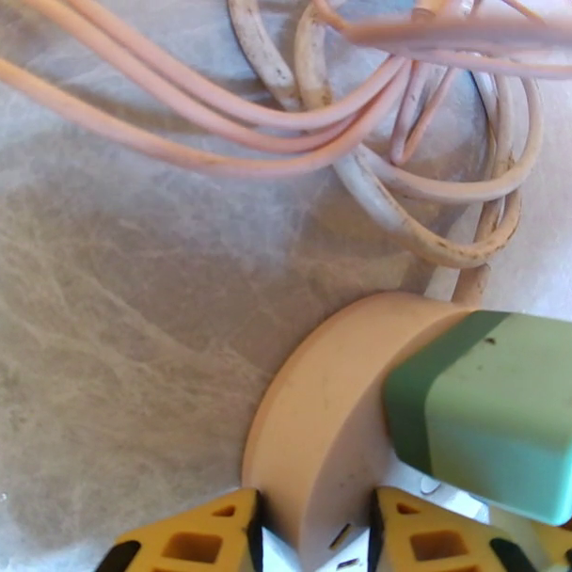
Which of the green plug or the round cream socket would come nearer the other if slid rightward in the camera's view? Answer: the round cream socket
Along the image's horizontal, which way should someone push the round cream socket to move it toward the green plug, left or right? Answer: right
